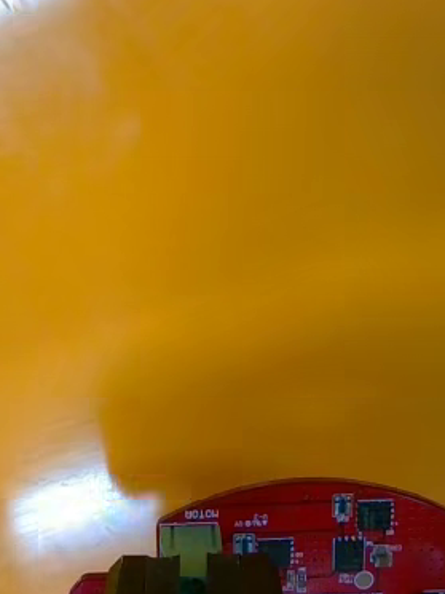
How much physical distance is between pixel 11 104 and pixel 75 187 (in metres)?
0.018

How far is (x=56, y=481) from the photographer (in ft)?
0.471

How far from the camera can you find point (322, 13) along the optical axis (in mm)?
105

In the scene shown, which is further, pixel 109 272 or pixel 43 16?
pixel 109 272

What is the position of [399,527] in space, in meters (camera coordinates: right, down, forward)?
(0.035, 0.045, 0.125)

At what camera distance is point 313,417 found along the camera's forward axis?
140 mm

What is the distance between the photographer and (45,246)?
0.392ft

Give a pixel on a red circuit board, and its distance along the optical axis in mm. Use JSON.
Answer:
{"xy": [369, 534], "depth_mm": 125}

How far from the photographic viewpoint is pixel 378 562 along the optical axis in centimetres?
12.6

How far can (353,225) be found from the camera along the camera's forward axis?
0.400ft

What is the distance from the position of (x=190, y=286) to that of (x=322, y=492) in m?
0.048

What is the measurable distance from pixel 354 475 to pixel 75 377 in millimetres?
68

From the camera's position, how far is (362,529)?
124 mm

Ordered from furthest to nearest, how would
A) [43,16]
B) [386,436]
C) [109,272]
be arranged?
[386,436] > [109,272] > [43,16]

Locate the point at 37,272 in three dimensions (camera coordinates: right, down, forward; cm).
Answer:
(-3.6, -0.5, 12.2)

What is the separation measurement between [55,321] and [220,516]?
5.1 cm

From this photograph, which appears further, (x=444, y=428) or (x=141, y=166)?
(x=444, y=428)

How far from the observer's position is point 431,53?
0.360 ft
